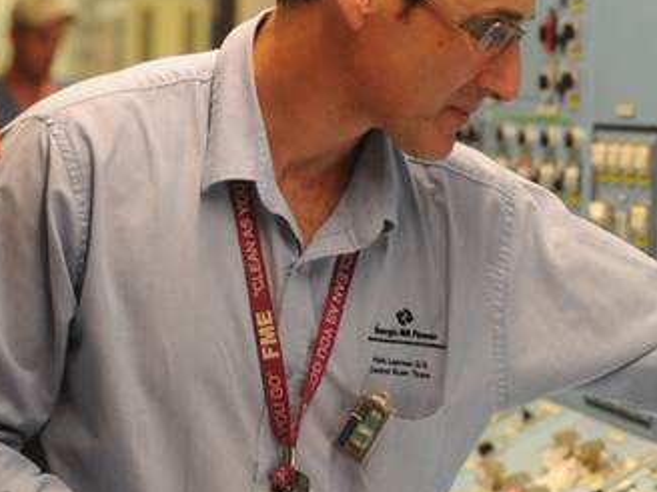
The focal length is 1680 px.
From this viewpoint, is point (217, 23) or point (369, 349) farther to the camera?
point (217, 23)

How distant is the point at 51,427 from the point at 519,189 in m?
0.76

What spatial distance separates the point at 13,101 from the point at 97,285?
179 inches

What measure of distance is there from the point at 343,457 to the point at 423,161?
425mm

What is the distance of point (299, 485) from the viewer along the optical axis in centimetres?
222

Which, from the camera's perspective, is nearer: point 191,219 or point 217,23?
point 191,219

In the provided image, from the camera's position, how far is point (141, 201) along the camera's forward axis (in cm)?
219

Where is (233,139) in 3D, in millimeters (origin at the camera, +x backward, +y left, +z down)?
(-2226, 125, -142)

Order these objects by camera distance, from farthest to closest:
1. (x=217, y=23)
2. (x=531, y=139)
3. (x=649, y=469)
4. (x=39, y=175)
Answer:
(x=217, y=23), (x=531, y=139), (x=649, y=469), (x=39, y=175)

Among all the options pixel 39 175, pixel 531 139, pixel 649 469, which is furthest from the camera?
pixel 531 139

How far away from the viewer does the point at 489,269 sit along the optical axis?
2401mm

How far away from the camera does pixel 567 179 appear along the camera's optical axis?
15.2ft

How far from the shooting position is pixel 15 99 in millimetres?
6618

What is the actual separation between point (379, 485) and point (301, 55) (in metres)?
0.60

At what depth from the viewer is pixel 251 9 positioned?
8.30m

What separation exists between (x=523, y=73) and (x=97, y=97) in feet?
9.32

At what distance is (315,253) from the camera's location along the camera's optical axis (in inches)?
89.0

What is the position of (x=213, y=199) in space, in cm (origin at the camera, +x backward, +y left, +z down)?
(-224, 15, -6)

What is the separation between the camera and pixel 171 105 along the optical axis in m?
2.28

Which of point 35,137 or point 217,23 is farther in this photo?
point 217,23

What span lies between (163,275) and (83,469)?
0.28 meters

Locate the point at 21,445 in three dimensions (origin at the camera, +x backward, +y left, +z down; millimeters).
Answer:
(-2191, 393, 255)

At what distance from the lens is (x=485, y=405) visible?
7.92 ft
